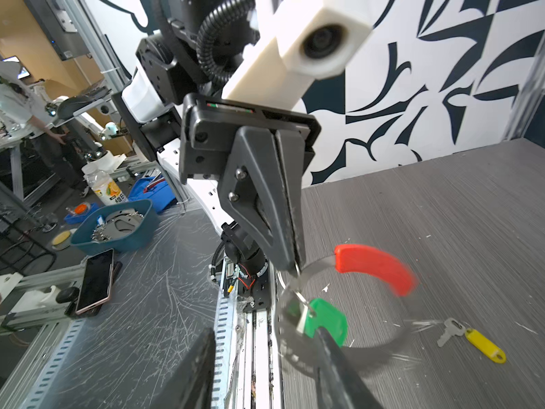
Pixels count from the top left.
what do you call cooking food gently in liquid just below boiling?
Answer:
simmering
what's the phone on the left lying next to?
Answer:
It's lying near the blue bin, on the grey work surface.
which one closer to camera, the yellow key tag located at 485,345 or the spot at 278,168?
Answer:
The spot at 278,168.
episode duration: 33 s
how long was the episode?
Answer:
33 s
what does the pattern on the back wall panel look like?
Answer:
It has dark, curvy, leaf-like shapes on a white background.
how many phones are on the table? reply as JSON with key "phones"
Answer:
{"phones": 1}
